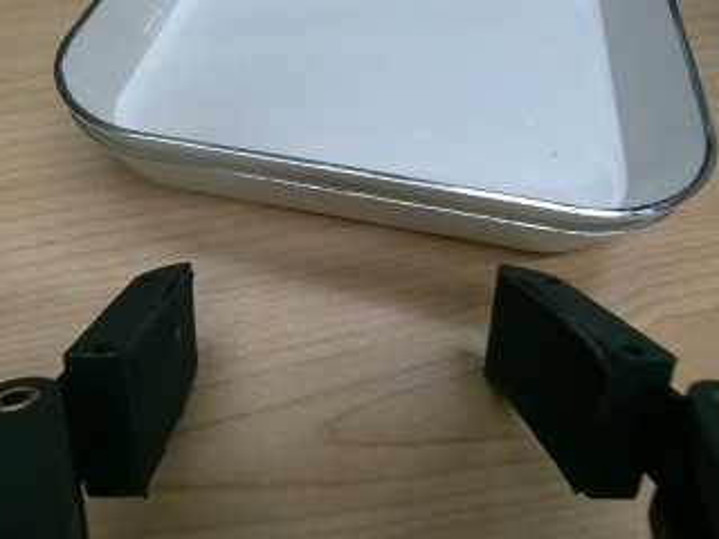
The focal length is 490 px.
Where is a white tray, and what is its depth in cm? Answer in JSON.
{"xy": [405, 102], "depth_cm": 14.8}
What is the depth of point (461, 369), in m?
0.113
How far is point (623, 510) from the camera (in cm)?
9.2
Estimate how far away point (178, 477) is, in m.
0.102
